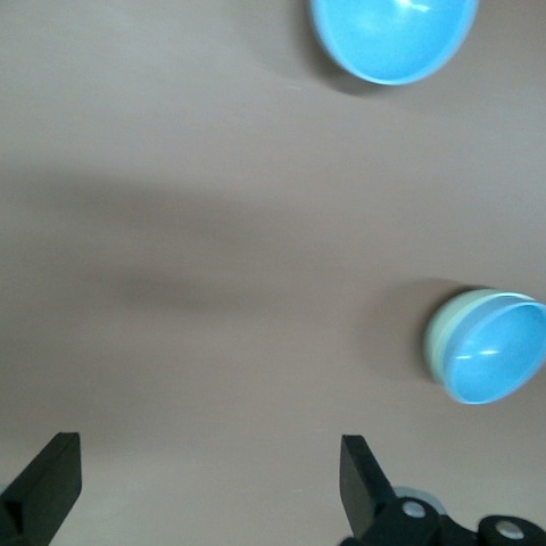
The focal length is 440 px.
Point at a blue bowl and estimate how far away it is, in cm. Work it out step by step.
Pixel: (497, 350)
Edge pixels: (442, 386), (531, 298)
Apparent span = √((531 - 442)² + (386 - 298)²) = 125 px
Physical span ≈ 13.7 cm
Depth = focal length × physical span / apparent span = 440 × 13.7 / 125 = 48.2 cm
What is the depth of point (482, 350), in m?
0.53
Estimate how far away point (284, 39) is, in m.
0.39
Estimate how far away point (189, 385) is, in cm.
49.1
